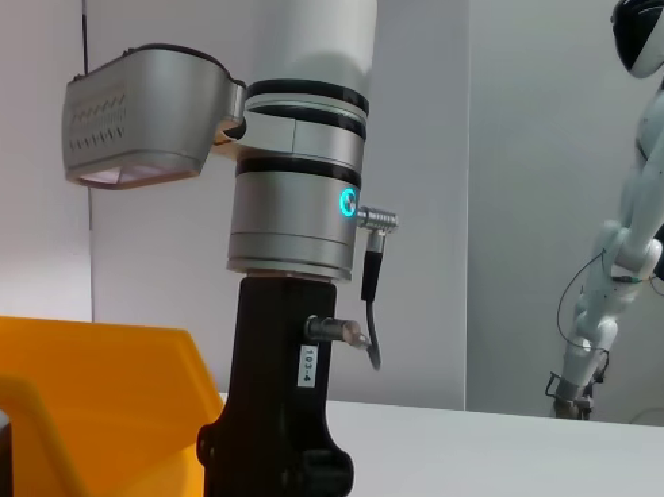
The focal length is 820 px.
Prompt: Estimate depth: the point at (575, 70). I need it in m. Answer in a sentence.
Response: The point at (575, 70) is at a depth of 2.60 m.

Prompt: From the camera, how far is the point at (125, 199), in m? Answer in a sentence.
Response: The camera is separated from the point at (125, 199) by 0.87 m.

Prompt: Tell me how far into the scene the point at (495, 368) sits, measured from the camera. I need it in m. Answer in a sentence.
Response: From where the picture was taken, the point at (495, 368) is about 2.70 m away.

Prompt: Work out how far the point at (560, 347) is from the camera's viewpoint. I need it in m. Answer in a sentence.
Response: Looking through the camera, the point at (560, 347) is about 2.67 m away.

Prompt: Can you tell how far the point at (613, 370) is from the camera, in m? Answer in a sentence.
Response: The estimated depth of the point at (613, 370) from the camera is 2.43 m.

